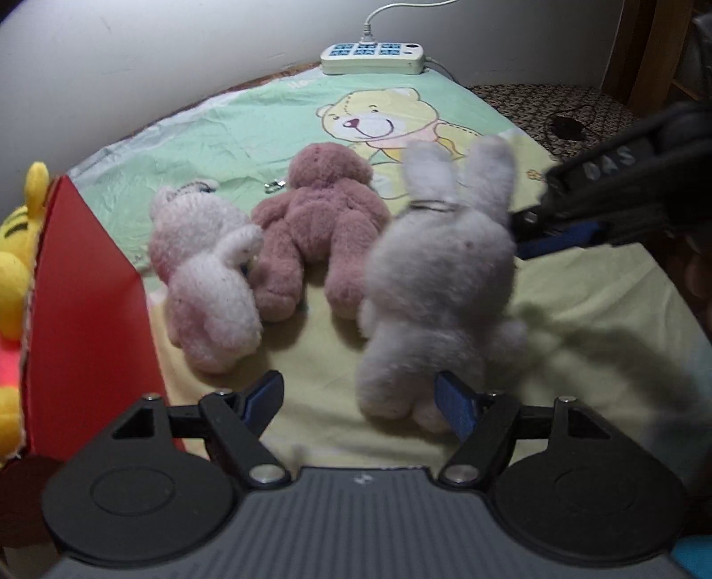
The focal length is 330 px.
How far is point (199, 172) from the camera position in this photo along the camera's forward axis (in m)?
0.325

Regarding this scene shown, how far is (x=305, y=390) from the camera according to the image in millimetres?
203

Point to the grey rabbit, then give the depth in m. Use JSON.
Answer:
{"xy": [438, 285], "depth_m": 0.140}

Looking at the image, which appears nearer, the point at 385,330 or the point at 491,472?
the point at 491,472

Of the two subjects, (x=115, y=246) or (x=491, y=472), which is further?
(x=115, y=246)

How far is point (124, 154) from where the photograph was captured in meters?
0.377

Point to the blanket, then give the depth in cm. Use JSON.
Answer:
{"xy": [578, 312], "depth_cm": 22.2}

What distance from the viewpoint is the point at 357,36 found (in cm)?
50.8

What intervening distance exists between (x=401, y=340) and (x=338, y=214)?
0.380 feet

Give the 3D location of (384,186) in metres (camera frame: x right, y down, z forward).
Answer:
(0.016, -0.104, 0.301)

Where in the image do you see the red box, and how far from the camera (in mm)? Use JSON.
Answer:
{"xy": [89, 312], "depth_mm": 135}

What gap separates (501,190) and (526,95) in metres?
0.812

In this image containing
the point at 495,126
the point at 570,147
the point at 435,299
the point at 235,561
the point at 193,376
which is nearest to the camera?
the point at 235,561

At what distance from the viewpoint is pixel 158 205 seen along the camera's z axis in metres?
0.221

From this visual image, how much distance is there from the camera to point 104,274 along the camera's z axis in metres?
0.173

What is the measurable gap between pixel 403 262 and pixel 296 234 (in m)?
0.112

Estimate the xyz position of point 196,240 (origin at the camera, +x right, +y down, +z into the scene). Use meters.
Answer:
(-0.108, -0.036, 0.190)

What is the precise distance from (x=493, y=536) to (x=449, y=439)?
0.495 feet

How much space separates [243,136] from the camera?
365mm

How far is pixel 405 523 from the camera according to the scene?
4.8 cm
